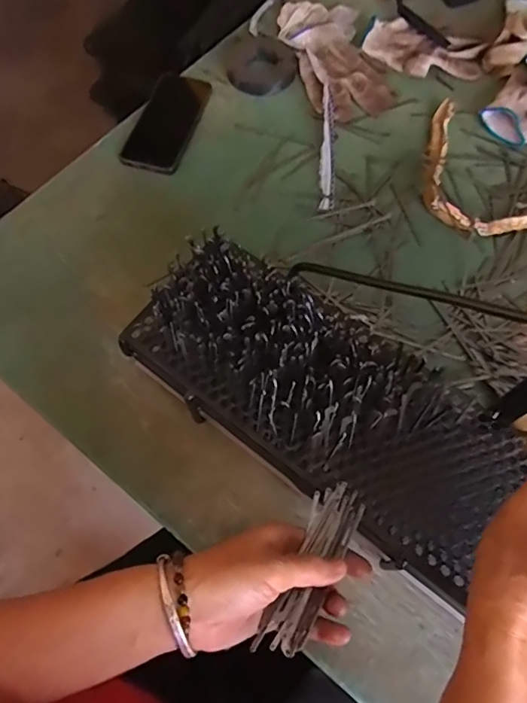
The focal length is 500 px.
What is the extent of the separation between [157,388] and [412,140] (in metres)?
0.458

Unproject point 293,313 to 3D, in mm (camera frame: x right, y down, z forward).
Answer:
(25, -31, 416)

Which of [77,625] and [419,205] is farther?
[419,205]

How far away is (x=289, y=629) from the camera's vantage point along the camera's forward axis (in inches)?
13.38

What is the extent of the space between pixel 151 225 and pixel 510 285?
1.389 feet

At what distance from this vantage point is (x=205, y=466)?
0.484 meters

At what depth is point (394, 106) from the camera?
0.687m

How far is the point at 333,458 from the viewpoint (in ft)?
1.330

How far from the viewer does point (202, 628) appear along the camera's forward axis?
1.010 feet

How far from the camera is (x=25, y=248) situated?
1.916ft

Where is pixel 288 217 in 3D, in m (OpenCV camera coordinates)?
(0.030, -0.162, 0.609)

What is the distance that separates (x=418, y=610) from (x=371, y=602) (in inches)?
1.59

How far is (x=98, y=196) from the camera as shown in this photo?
0.627m

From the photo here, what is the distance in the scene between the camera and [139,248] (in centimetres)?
59.4

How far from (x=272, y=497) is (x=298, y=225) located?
0.320 meters

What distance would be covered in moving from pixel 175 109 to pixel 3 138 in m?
1.230

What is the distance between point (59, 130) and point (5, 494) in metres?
1.226

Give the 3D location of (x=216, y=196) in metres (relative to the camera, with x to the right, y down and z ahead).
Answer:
(-0.059, -0.194, 0.631)

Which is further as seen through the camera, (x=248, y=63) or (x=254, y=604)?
(x=248, y=63)

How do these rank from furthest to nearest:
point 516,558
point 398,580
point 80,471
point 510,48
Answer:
point 80,471
point 510,48
point 398,580
point 516,558

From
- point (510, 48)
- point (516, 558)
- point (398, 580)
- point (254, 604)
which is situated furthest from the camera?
point (510, 48)

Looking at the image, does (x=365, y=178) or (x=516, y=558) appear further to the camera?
(x=365, y=178)

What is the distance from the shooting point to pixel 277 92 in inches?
27.42
